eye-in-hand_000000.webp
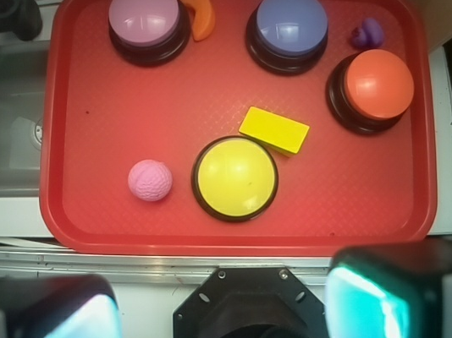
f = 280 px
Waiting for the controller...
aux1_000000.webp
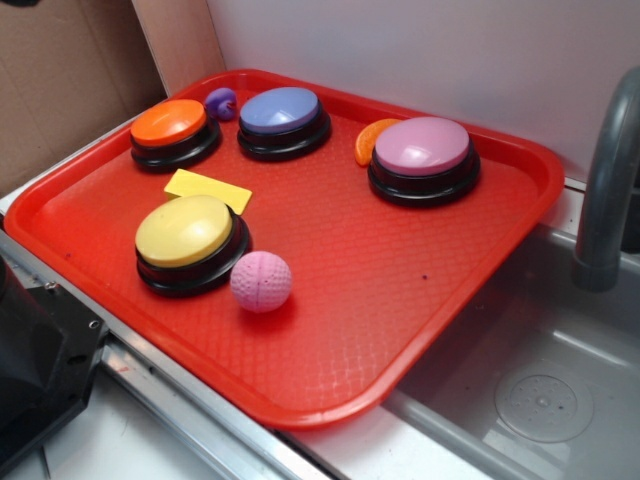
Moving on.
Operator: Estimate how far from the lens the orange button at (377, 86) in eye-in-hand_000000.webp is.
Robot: 26.4 centimetres
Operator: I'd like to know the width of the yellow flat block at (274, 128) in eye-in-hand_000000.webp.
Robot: 3.1 centimetres
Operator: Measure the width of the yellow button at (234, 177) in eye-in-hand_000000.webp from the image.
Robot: 7.2 centimetres
